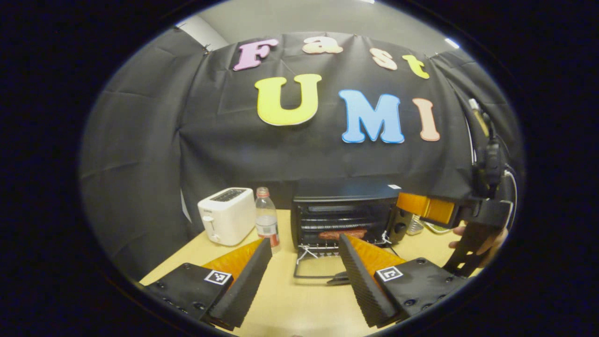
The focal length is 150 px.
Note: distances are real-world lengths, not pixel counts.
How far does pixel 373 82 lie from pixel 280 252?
3.216 feet

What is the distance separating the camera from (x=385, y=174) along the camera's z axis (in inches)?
25.83

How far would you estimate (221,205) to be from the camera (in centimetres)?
37.2

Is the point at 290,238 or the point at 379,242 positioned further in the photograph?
the point at 290,238

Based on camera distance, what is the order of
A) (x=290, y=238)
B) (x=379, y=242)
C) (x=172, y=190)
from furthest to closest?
(x=172, y=190) → (x=290, y=238) → (x=379, y=242)

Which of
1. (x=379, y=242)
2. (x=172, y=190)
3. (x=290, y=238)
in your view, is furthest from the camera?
(x=172, y=190)

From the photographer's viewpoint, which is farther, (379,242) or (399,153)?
(399,153)

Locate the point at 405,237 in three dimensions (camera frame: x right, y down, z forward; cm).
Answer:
(35.5, 25.0, 36.0)

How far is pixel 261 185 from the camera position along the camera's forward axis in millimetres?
702

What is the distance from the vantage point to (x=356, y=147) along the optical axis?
2.148 feet

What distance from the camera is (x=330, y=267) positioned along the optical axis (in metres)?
0.308

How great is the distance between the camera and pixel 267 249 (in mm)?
130

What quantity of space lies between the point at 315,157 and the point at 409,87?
31.57 inches

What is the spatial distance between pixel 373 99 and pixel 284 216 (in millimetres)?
796

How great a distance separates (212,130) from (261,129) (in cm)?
27.9

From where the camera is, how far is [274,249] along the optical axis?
1.264 ft

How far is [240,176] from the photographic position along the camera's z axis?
702 mm

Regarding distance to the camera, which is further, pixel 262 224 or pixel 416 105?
pixel 416 105

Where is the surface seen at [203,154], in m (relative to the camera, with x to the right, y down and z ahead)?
(-0.523, -0.105, 0.689)

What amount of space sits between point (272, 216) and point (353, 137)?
0.531 m

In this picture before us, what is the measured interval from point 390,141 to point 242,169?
0.760 meters

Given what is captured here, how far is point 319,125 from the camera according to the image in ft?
2.151

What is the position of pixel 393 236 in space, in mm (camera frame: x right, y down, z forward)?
(268, 209, 330)
